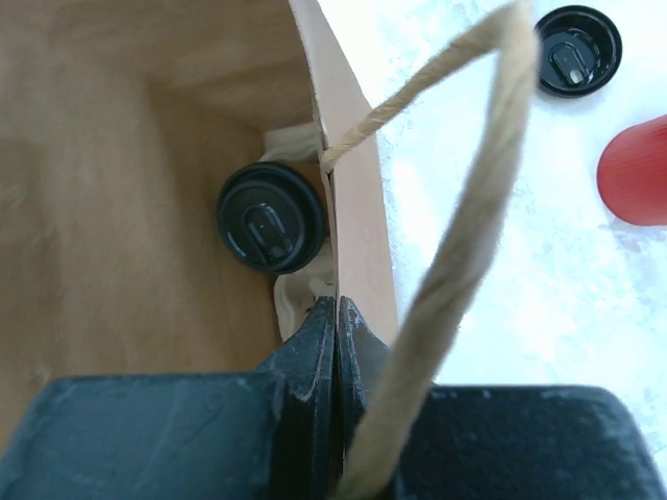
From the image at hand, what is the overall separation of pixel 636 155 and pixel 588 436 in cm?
43.2

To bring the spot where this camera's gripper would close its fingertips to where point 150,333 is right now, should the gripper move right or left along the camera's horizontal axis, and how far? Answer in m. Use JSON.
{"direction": "left", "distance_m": 0.105}

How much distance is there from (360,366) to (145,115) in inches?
8.49

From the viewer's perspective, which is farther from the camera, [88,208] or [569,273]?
[569,273]

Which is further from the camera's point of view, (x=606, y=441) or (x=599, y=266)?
(x=599, y=266)

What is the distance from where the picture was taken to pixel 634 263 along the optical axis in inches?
16.86

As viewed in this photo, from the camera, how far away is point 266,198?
0.849 feet

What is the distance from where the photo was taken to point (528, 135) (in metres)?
0.424

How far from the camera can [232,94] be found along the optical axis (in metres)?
0.275

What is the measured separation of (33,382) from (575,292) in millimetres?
461

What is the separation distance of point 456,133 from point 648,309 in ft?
0.909

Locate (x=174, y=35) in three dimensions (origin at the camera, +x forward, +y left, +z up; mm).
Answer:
(211, 87, 115)

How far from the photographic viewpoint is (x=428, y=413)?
0.032 metres

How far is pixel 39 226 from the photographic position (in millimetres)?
186

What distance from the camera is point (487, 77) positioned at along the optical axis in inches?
16.66

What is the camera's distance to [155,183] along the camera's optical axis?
0.784ft

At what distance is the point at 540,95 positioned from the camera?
421 mm

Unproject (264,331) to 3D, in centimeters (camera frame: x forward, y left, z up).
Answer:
(31.7, 6.0, -5.8)

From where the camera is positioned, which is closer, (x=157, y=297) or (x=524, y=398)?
(x=524, y=398)

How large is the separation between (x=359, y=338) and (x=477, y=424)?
0.070m

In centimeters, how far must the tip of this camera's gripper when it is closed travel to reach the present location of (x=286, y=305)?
20.1

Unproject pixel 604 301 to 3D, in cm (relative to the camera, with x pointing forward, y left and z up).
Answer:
(43.2, -28.0, -4.8)

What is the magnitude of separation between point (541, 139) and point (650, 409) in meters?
0.314

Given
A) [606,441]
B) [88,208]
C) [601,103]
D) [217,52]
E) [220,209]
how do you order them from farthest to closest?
[601,103] → [220,209] → [217,52] → [88,208] → [606,441]

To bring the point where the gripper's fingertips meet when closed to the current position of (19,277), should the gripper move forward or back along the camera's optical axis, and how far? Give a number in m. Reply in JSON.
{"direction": "forward", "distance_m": 0.026}

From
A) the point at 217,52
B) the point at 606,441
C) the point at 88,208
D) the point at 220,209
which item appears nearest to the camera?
the point at 606,441

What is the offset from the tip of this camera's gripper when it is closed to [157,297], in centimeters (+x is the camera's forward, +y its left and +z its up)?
(8.5, 10.4, -0.6)
